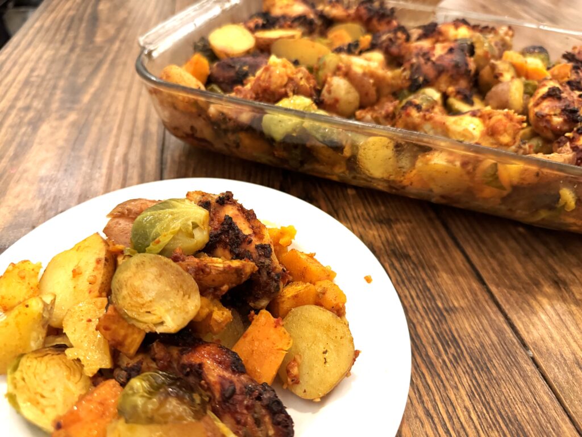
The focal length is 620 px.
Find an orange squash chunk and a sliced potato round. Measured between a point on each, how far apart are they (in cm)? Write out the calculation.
Orange squash chunk: at (264, 346), depth: about 30.9 cm
Sliced potato round: at (316, 351), depth: about 31.6 cm
Difference in the image plane: about 2.6 cm
Depth difference = 31.6 - 30.9 = 0.7 cm
Straight-line distance = sqrt(difference in the image plane^2 + depth difference^2) = sqrt(2.6^2 + 0.7^2) = 2.7 cm
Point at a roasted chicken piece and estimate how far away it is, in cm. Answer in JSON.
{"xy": [465, 124], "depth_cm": 43.5}
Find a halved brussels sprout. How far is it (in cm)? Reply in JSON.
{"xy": [161, 400], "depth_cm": 28.1}
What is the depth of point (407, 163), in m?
0.424
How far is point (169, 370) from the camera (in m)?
0.300
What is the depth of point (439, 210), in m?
0.479
